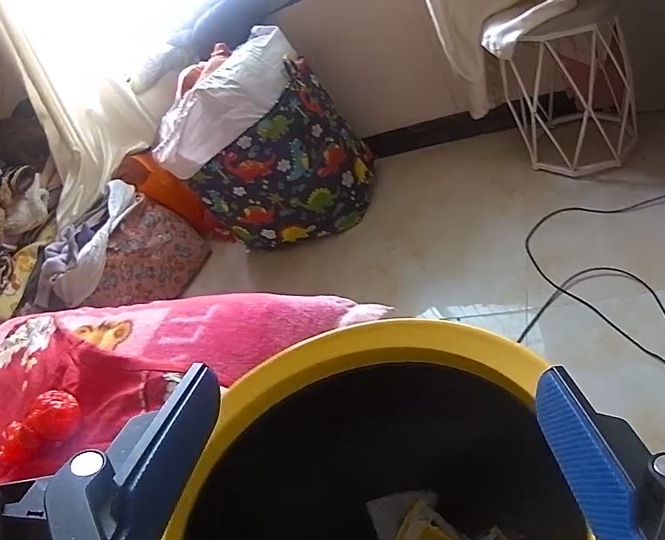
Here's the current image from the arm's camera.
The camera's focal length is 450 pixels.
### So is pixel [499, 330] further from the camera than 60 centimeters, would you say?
yes

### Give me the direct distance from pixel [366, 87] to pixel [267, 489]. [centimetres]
134.3

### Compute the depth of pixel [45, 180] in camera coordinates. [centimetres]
162.1

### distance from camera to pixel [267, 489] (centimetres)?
29.6

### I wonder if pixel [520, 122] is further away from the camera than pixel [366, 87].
no

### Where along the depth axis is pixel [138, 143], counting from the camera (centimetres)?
167.1

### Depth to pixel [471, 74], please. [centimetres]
108.6

